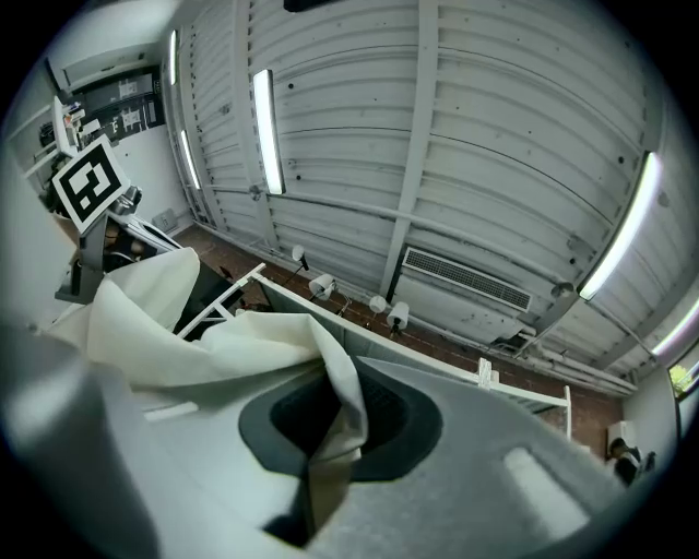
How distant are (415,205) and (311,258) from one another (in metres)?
1.672

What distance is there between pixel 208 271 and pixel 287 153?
166.6cm

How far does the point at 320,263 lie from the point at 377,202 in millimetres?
1314

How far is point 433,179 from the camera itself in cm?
111.0

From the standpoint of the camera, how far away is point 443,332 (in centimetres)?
150.3

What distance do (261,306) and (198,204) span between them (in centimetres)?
432.5

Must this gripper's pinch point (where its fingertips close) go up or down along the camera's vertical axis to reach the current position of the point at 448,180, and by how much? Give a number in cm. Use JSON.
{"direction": "up", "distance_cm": 79.5}

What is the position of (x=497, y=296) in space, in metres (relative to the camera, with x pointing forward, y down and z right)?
(1.100, 0.173, 1.280)

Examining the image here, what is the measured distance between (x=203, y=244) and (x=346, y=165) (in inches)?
136.13

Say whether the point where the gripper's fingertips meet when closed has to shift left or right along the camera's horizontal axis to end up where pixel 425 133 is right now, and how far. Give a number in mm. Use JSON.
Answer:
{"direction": "right", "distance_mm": 537}

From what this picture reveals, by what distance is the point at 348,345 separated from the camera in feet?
4.172

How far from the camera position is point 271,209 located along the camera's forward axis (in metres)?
2.262

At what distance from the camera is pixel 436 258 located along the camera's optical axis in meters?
1.302

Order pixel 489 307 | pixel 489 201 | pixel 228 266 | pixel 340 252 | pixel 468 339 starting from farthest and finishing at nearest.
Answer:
pixel 228 266 → pixel 340 252 → pixel 468 339 → pixel 489 307 → pixel 489 201

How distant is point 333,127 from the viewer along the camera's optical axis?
1.178 m

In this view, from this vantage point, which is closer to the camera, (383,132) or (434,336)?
(383,132)

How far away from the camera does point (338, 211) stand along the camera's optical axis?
5.750 ft

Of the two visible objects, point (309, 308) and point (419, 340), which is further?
point (419, 340)

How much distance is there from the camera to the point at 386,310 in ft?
5.963

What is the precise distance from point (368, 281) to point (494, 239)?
58.81 inches

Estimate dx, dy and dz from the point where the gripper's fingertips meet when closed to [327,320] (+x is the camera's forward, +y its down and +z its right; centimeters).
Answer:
(106.4, 27.0, -12.9)

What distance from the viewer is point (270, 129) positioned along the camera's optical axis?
1052 mm

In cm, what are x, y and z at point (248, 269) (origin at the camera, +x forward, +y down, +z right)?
(235.0, -10.8, -151.3)

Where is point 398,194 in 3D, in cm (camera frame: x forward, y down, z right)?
(133.3, -71.6, 46.0)

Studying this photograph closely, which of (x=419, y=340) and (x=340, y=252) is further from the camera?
(x=340, y=252)

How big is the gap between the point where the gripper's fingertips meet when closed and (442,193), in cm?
148.2

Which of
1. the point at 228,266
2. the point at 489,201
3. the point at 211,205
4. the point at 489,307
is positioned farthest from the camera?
the point at 211,205
